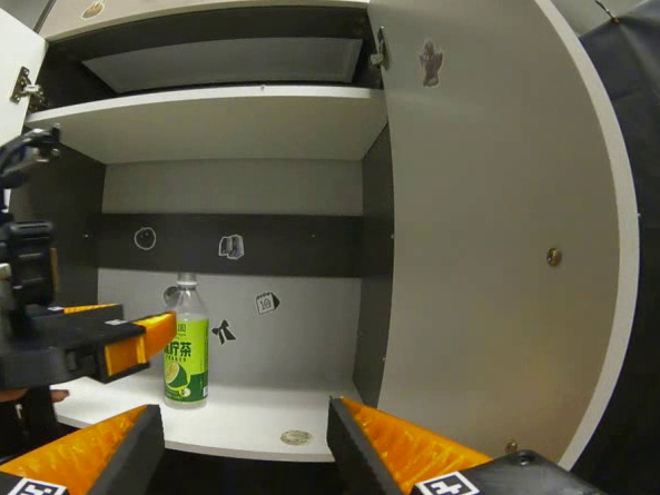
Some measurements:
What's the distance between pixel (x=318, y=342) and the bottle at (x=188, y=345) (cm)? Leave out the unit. 27.9
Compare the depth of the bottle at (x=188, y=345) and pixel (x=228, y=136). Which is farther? pixel (x=228, y=136)
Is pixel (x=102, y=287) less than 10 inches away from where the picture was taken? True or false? false
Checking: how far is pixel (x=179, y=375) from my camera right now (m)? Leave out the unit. 0.420
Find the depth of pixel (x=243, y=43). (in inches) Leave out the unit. 18.4
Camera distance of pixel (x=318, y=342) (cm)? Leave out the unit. 64.3
